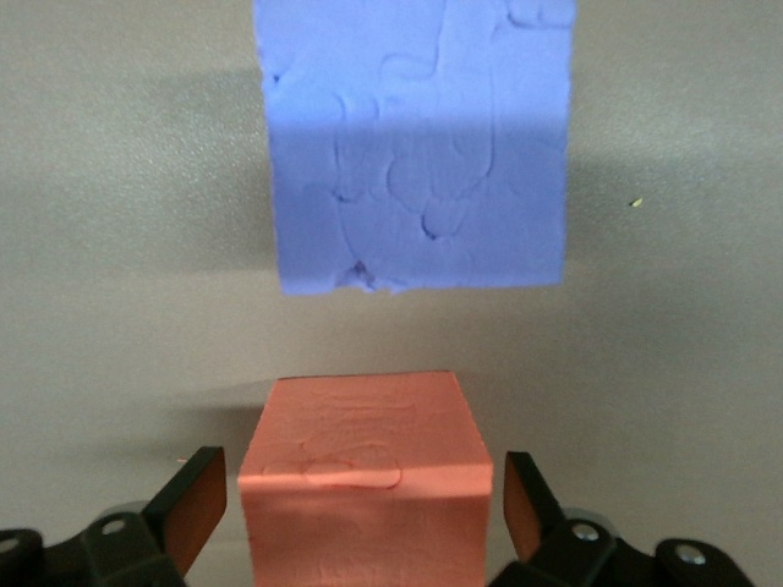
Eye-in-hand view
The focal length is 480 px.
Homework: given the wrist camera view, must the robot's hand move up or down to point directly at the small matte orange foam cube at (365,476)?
up
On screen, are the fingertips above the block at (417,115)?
no
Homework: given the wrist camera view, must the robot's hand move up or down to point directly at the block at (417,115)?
up
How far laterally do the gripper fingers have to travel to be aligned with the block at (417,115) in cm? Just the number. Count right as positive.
1.5
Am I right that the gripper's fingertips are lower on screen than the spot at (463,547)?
no
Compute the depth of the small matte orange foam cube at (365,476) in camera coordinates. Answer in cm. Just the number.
11.5
